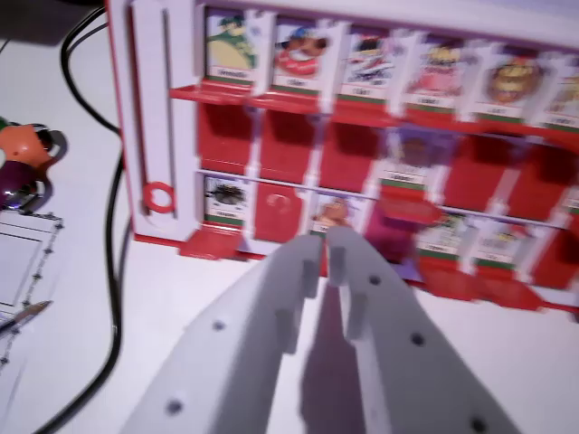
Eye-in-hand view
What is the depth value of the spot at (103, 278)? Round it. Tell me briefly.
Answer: The depth of the spot at (103, 278) is 20cm.
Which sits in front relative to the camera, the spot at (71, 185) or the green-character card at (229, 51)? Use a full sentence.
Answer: Of the green-character card at (229, 51) and the spot at (71, 185), the one nearer the lens is the green-character card at (229, 51).
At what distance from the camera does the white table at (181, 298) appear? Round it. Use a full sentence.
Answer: Looking through the camera, the white table at (181, 298) is about 19cm away.
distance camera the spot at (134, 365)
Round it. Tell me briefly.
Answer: The spot at (134, 365) sits 18cm from the camera.
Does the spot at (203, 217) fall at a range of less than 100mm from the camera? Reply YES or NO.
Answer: NO
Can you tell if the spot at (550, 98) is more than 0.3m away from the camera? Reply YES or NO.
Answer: NO
